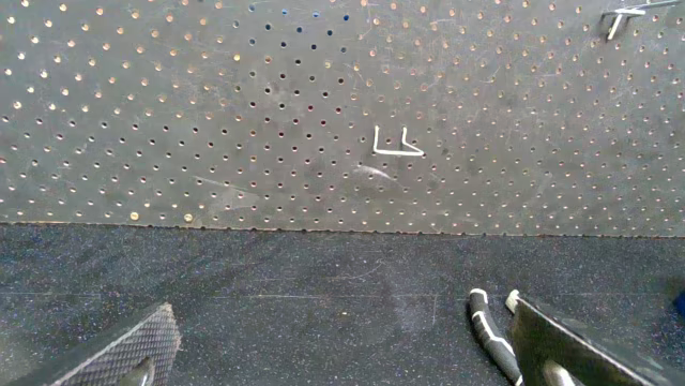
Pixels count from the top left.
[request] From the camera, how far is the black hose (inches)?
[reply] 10.4
